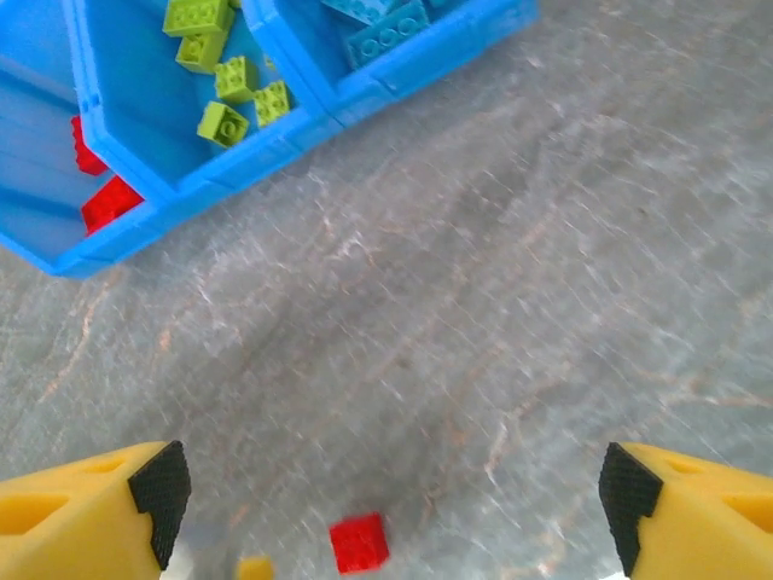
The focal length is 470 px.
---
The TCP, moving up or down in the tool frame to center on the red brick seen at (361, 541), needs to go 0.221 metres down.
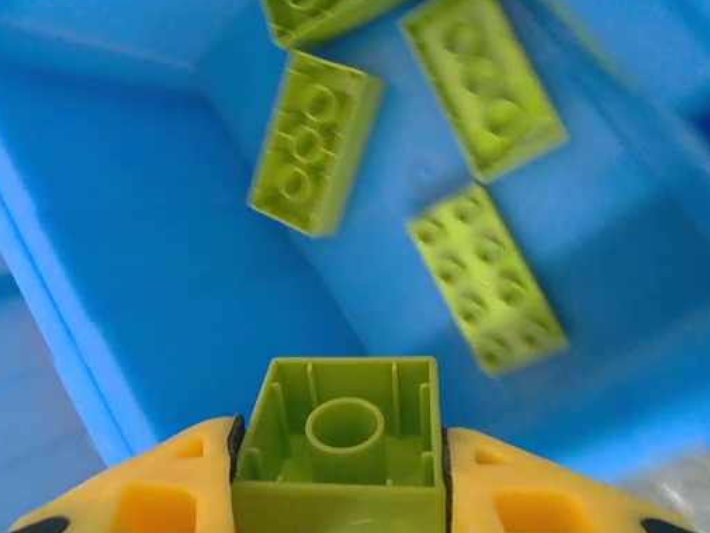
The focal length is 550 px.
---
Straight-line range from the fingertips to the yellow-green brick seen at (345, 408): 0.008 metres.
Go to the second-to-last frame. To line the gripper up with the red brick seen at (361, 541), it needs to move 0.021 metres left.
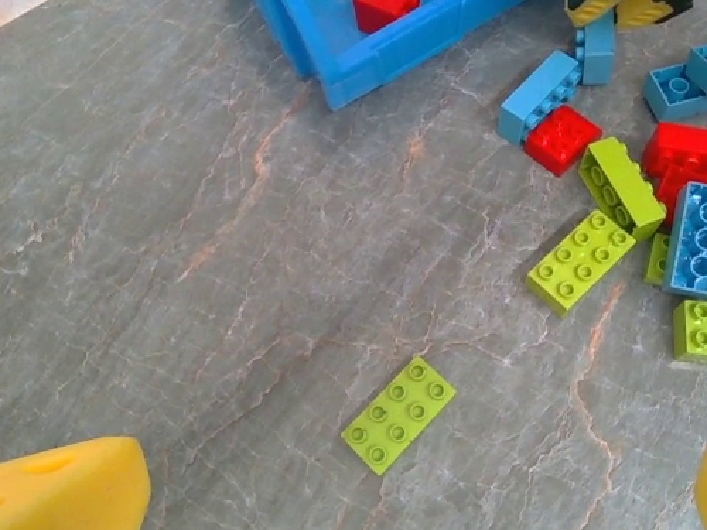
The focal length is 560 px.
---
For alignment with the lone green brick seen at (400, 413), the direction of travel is left.
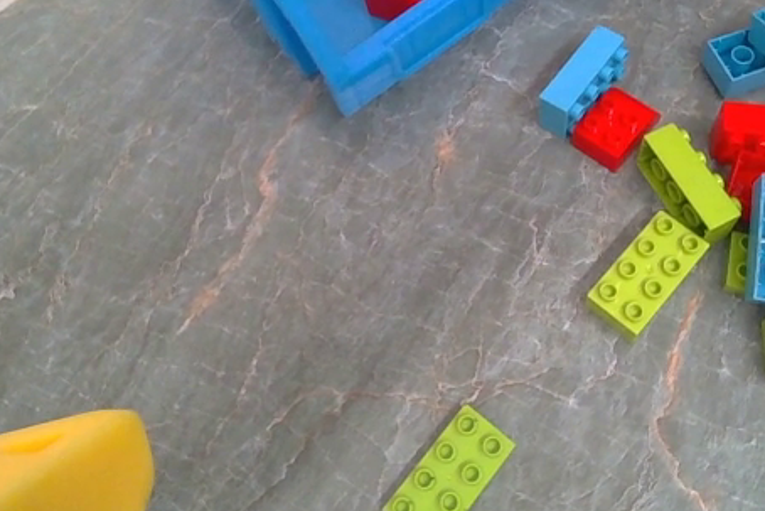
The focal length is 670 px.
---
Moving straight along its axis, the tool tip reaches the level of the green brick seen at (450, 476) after 0.158 metres.
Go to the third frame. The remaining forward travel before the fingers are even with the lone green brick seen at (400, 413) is 0.177 metres.
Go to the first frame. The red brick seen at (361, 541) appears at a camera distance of 0.316 metres.
